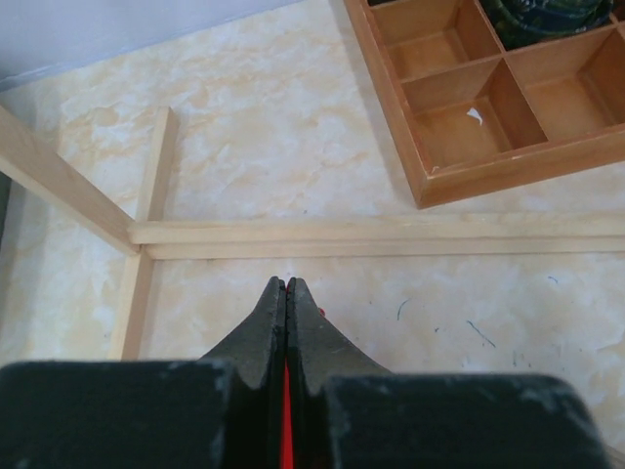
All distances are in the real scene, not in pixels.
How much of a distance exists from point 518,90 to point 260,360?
1.036 ft

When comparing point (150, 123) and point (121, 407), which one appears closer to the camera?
point (121, 407)

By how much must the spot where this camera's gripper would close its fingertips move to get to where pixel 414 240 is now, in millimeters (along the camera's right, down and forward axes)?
(81, -15, 157)

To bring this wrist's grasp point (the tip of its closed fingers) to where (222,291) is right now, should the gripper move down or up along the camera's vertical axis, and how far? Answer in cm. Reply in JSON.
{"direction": "down", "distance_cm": 2.6}

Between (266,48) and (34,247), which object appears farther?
(266,48)

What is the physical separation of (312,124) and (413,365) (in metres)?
0.22

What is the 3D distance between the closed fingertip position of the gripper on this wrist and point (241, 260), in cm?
19.4

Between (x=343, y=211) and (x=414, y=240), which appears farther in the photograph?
(x=343, y=211)

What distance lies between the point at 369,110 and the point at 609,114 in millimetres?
190

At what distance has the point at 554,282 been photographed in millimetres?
306

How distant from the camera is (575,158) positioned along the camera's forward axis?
0.31 metres

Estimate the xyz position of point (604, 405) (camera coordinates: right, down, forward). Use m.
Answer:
(0.184, 0.108, 0.274)

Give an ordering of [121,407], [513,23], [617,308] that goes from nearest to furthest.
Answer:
[121,407], [617,308], [513,23]

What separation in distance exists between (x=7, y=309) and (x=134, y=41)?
0.29 meters

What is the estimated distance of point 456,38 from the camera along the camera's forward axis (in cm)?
39.4

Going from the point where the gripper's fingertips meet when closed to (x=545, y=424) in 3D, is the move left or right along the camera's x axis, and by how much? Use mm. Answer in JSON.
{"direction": "right", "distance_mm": 26}

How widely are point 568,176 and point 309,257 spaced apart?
0.691ft

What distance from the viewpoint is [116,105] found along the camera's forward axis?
16.42 inches

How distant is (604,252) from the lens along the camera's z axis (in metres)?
0.31

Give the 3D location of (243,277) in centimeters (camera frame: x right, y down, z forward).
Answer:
(-5.5, 3.4, 33.1)

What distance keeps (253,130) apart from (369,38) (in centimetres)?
12.8

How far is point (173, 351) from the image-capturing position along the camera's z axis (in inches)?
12.39

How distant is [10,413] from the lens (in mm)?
29

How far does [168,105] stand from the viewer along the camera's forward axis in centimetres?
40.9

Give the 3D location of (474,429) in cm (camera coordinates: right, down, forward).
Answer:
(1.2, 1.4, 3.1)

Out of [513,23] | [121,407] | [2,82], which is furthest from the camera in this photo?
[2,82]

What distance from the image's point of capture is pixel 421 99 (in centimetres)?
35.0
